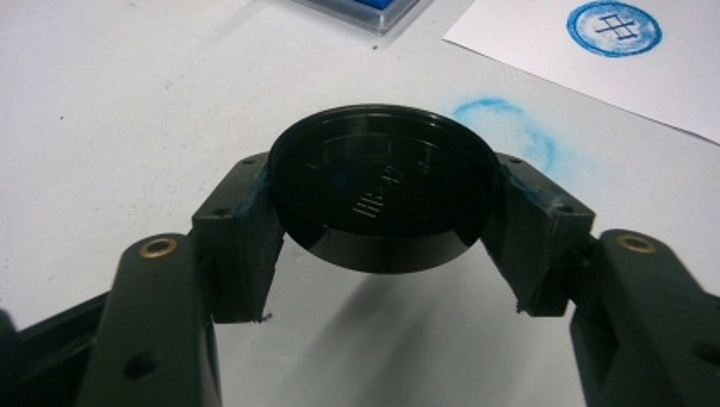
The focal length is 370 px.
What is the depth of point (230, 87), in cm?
19.1
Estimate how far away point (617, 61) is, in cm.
17.7
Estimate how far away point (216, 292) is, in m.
0.07
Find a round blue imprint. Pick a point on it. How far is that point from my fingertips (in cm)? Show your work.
Where the fingertips would meet: pixel (376, 187), depth ≈ 10.8 cm
Round blue imprint: pixel (613, 29), depth ≈ 18.7 cm
Forward = object depth - fingertip depth = 18.7 - 10.8 = 7.9 cm
Right of the fingertips ≈ 12.5 cm
Down from the fingertips ≈ -8.5 cm
Straight-line distance = sqrt(forward^2 + right^2 + down^2) = sqrt(7.9^2 + 12.5^2 + (-8.5)^2) = 17.1 cm
